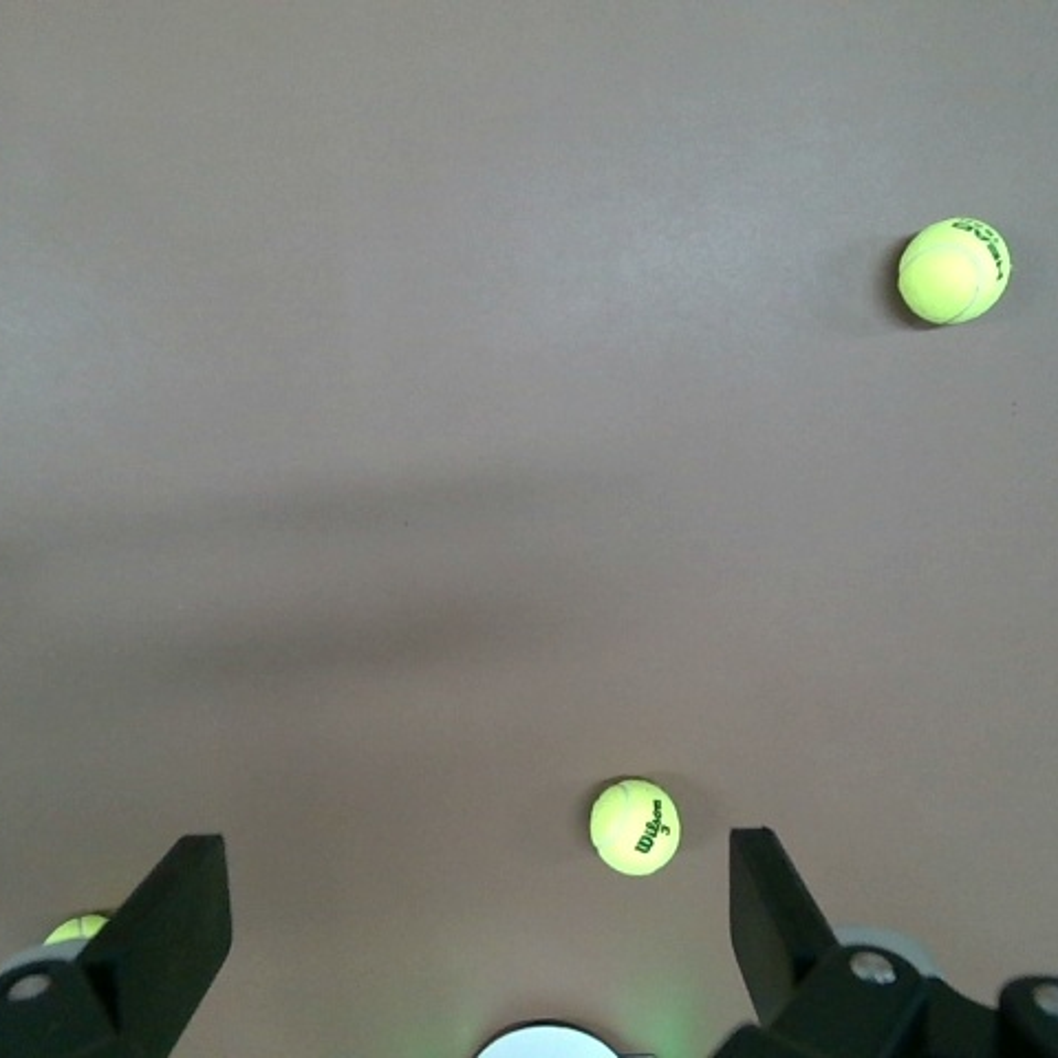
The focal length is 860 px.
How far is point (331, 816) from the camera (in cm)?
69.5
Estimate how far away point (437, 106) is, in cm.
57.8
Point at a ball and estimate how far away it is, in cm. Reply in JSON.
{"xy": [955, 265], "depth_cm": 54.1}
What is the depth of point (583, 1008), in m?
0.727
